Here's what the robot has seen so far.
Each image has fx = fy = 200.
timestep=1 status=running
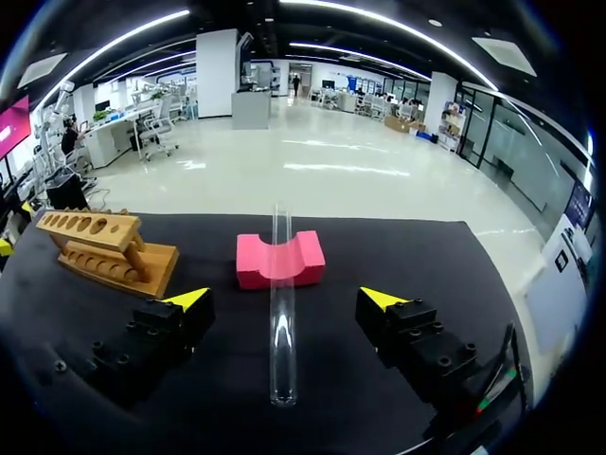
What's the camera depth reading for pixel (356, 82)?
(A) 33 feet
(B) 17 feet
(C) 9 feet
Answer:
(B) 17 feet
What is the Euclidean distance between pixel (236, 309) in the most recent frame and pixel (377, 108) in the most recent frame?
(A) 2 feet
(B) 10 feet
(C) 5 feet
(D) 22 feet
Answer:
(D) 22 feet
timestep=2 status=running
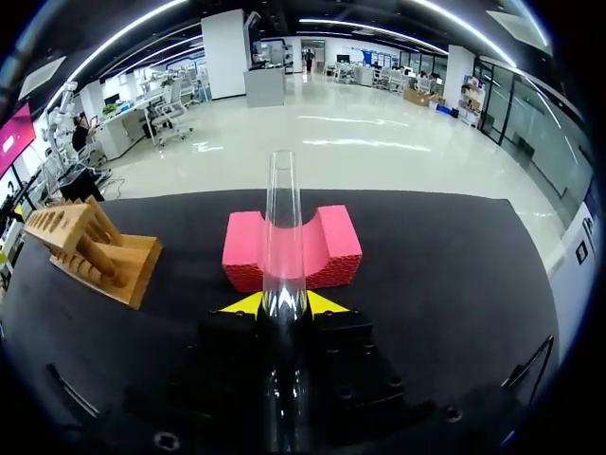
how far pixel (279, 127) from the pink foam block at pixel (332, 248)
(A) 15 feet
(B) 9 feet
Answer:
(B) 9 feet
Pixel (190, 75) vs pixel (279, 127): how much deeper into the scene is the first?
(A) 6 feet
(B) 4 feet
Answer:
(B) 4 feet
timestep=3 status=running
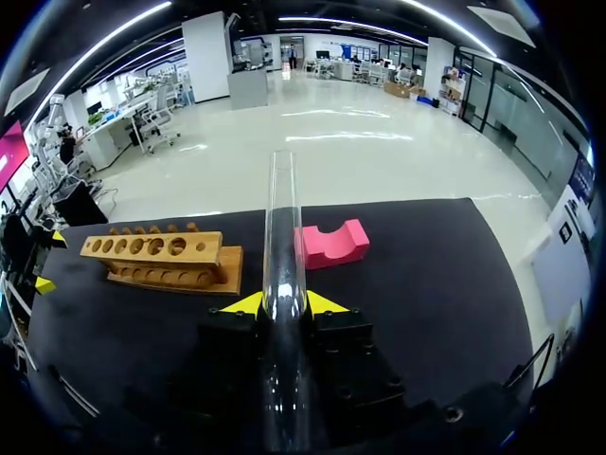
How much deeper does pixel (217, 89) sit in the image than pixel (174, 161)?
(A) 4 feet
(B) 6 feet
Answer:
(B) 6 feet
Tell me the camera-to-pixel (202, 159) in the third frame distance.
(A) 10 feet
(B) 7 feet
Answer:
(B) 7 feet
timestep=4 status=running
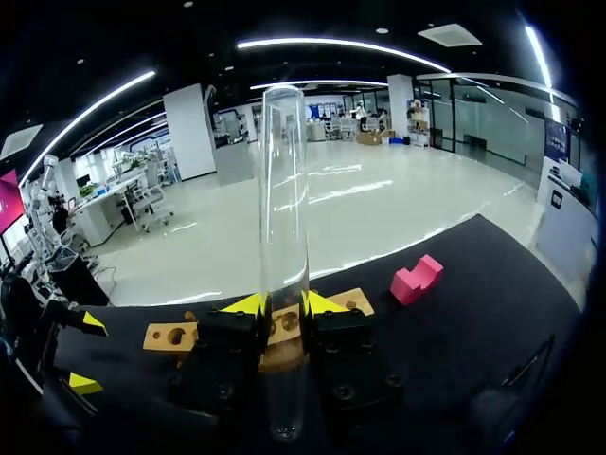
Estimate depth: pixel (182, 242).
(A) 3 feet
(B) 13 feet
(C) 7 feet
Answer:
(C) 7 feet
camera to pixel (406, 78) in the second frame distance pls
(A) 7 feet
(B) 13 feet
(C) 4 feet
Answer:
(B) 13 feet
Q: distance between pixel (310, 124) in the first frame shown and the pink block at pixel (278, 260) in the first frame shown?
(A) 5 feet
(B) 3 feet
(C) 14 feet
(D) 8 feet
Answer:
(C) 14 feet
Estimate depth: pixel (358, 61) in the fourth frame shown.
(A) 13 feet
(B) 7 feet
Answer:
(A) 13 feet
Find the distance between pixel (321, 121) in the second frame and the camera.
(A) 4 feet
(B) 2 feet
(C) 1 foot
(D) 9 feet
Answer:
(D) 9 feet
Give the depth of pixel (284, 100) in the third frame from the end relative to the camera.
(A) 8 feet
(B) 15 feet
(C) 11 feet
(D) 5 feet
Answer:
(C) 11 feet
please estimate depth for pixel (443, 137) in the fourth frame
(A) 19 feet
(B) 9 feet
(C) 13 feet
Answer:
(C) 13 feet
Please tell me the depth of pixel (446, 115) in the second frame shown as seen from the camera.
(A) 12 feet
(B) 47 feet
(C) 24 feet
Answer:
(A) 12 feet
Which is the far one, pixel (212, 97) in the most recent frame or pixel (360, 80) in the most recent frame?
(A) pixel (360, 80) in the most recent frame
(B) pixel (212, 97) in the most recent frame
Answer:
(A) pixel (360, 80) in the most recent frame
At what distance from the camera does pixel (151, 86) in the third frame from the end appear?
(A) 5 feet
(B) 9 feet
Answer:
(B) 9 feet
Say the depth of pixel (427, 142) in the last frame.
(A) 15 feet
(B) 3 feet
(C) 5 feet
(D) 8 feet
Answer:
(A) 15 feet
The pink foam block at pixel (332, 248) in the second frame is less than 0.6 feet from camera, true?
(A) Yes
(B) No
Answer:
(A) Yes
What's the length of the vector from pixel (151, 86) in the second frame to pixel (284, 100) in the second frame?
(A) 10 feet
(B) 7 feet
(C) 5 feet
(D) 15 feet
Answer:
(A) 10 feet
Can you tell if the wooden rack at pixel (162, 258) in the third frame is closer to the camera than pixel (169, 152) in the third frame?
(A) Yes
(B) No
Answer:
(A) Yes
